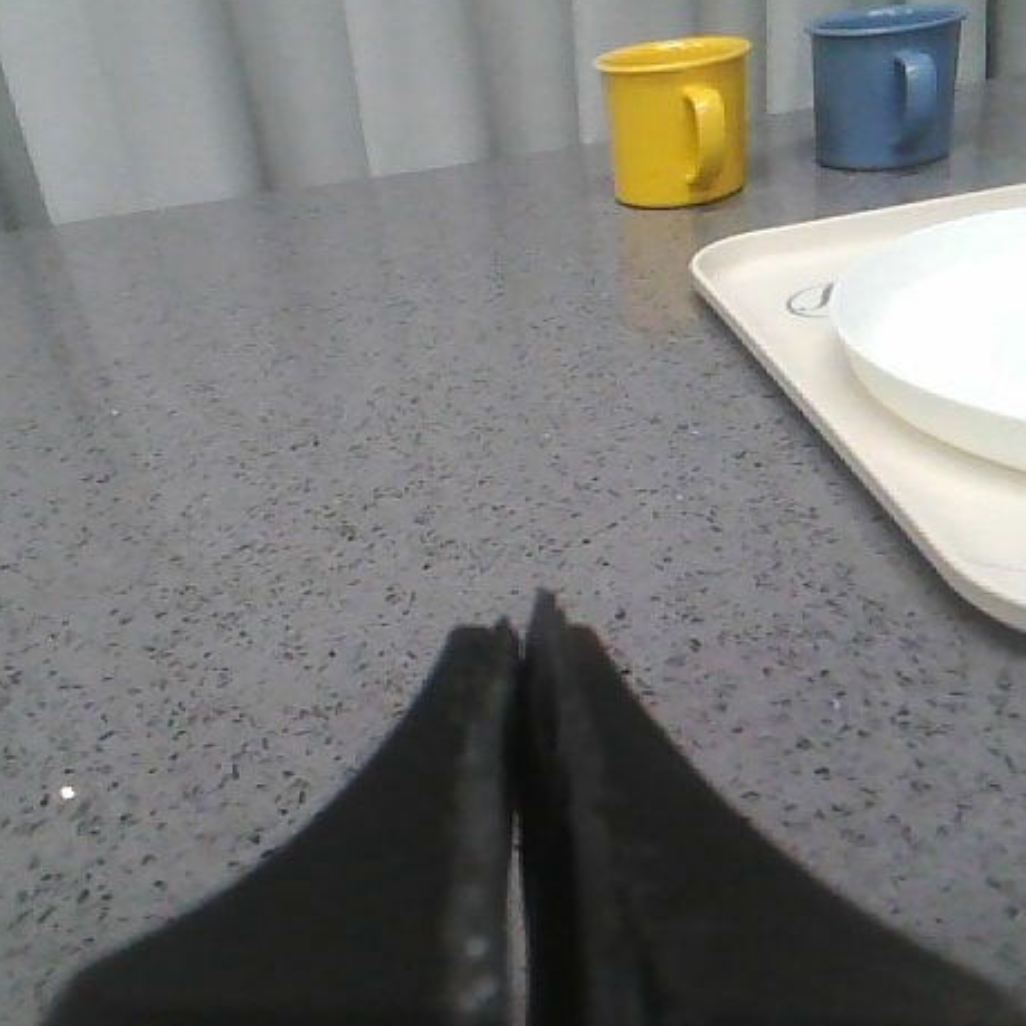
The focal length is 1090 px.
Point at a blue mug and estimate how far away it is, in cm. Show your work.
Position in the image: (886, 59)
Opposite edges: (814, 87), (953, 87)
Apparent span = 953 - 814 = 139 px
True span: about 6.5 cm
Distance = focal length * true span / apparent span = 1090 * 6.5 / 139 = 51.0 cm
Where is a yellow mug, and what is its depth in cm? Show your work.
Position in the image: (671, 90)
Opposite edges: (614, 129), (745, 115)
Apparent span = sqrt((745 - 614)^2 + (129 - 115)^2) = 132 px
True span: about 6.2 cm
Distance = focal length * true span / apparent span = 1090 * 6.2 / 132 = 51.2 cm
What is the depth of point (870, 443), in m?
0.298
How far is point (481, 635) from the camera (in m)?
0.112
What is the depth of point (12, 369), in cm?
44.6
